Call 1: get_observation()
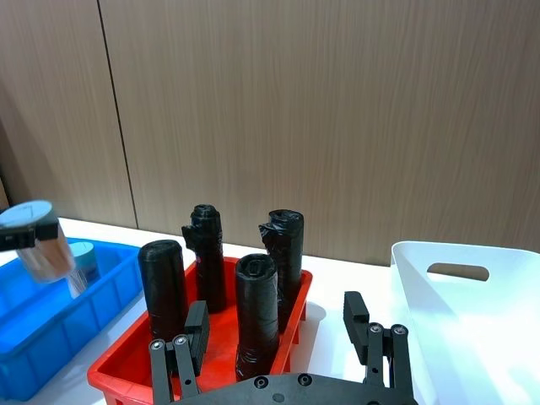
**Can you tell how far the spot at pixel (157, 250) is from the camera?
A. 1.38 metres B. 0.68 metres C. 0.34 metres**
C. 0.34 metres

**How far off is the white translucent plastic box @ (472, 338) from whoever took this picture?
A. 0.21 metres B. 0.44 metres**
B. 0.44 metres

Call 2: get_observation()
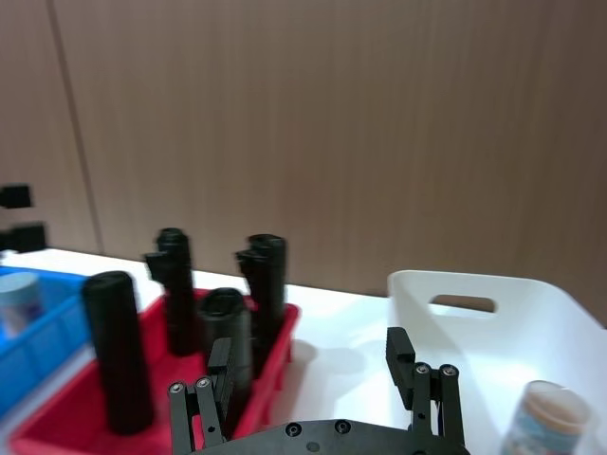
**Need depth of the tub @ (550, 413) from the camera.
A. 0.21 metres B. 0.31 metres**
B. 0.31 metres

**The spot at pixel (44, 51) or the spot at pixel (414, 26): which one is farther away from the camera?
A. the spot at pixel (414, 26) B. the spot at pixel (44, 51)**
B. the spot at pixel (44, 51)

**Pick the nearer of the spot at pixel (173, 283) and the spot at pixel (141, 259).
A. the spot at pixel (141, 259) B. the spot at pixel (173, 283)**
B. the spot at pixel (173, 283)

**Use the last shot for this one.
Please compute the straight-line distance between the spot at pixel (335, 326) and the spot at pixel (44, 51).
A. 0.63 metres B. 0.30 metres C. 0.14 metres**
A. 0.63 metres

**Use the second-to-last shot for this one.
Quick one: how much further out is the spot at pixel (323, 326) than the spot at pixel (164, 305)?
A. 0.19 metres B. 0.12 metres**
B. 0.12 metres

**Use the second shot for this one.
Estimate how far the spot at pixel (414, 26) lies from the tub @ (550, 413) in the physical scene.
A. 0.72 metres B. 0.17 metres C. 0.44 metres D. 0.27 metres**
C. 0.44 metres

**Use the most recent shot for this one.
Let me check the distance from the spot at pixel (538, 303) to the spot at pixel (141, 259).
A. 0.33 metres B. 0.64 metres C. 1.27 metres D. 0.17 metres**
B. 0.64 metres

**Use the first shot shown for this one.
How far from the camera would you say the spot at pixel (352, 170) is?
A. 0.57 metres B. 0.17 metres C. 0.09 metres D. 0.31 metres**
A. 0.57 metres

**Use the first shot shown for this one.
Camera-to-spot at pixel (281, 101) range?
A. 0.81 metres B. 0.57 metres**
B. 0.57 metres

